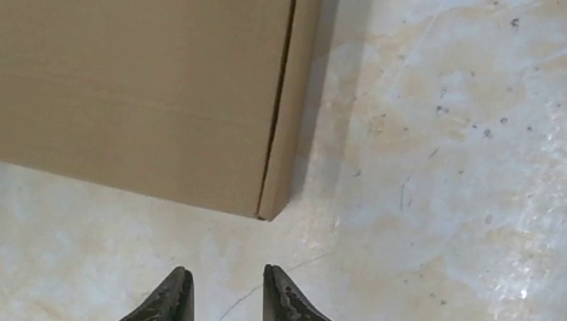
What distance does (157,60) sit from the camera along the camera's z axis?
21.7 cm

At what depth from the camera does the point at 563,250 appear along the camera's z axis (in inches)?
8.59

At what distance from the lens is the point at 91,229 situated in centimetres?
27.5

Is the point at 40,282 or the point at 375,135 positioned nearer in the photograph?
the point at 375,135

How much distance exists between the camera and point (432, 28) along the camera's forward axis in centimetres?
22.0

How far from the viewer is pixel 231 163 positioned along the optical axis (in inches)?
8.46

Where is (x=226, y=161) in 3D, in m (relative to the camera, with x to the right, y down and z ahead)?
(-0.024, 0.000, 0.215)

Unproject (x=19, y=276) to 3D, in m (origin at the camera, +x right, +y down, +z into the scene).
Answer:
(-0.157, 0.069, 0.293)

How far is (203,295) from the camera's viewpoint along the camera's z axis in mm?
263

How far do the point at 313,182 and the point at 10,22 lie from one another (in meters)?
0.156

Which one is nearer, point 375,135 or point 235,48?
point 235,48

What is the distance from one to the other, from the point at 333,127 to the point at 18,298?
0.214m

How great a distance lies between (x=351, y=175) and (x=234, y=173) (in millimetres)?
54

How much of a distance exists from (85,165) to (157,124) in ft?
0.141

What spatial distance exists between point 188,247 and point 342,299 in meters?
0.080

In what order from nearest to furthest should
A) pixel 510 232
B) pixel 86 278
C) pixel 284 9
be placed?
pixel 284 9 → pixel 510 232 → pixel 86 278

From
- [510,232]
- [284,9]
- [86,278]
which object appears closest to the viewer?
[284,9]

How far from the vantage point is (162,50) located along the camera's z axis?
216 mm

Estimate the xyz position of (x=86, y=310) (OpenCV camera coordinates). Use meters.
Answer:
(-0.113, 0.086, 0.284)

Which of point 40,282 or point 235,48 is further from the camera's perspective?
point 40,282

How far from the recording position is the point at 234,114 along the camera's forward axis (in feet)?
0.694

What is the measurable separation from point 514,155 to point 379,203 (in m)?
0.057

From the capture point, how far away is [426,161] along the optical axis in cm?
22.7
